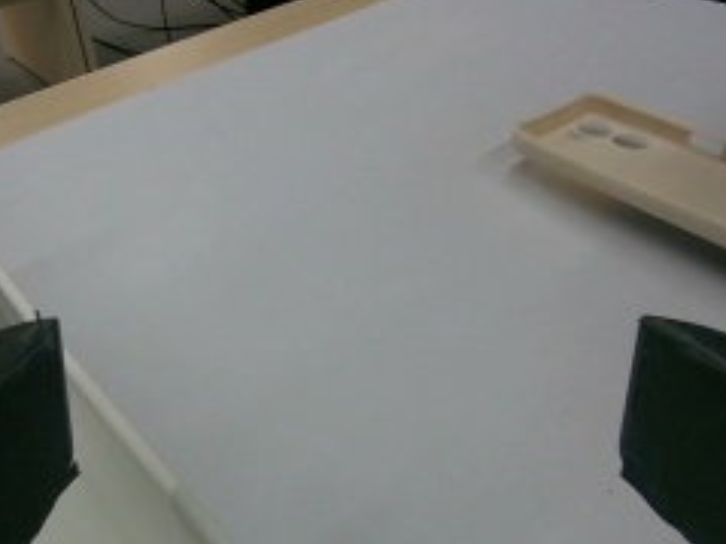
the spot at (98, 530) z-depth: 0.201 metres
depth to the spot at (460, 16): 0.532 metres
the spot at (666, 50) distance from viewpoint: 0.486 metres
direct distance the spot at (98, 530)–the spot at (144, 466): 0.098 metres
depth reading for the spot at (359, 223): 0.329 metres
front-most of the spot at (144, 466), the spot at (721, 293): The spot at (144, 466)
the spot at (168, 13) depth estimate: 2.177 metres
